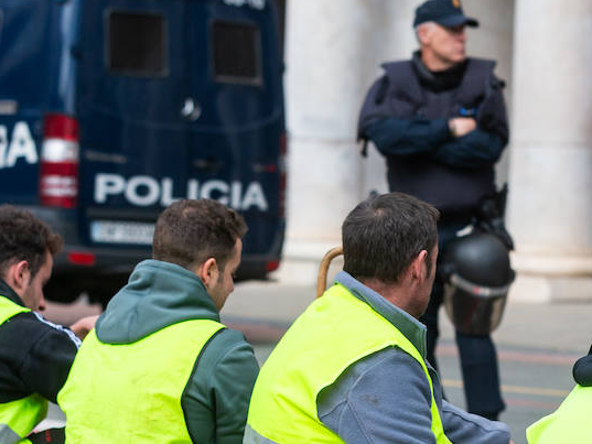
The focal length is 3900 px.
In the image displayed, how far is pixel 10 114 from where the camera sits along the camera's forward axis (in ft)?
86.9

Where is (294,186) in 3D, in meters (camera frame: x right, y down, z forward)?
(-0.01, -0.33, 36.75)

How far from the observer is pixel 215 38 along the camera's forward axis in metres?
27.4

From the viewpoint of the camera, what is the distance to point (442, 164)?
16.8 meters

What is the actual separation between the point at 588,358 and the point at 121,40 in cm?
1815

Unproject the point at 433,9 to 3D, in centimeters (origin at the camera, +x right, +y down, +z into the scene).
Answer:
(59, -91, 1665)

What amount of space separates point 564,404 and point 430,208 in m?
1.01

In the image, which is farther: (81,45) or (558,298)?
(558,298)

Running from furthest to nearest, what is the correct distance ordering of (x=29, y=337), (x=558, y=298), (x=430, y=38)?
(x=558, y=298) → (x=430, y=38) → (x=29, y=337)

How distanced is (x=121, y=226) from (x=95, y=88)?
3.20 feet

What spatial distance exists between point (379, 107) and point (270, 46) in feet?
36.2

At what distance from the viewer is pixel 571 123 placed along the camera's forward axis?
3424 cm

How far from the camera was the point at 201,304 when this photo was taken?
10.1 m

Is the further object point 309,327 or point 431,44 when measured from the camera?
point 431,44

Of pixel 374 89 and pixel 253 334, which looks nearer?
pixel 374 89

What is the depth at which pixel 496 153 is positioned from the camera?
16827 millimetres

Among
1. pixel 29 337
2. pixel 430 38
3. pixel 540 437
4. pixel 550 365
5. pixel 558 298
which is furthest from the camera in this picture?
pixel 558 298

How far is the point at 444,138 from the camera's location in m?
16.6

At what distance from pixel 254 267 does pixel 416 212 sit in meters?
18.3

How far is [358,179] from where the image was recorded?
121 feet

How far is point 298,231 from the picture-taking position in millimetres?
36747

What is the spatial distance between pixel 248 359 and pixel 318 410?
103 cm

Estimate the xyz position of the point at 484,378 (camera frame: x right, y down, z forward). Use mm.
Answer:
(815, 677, 16878)
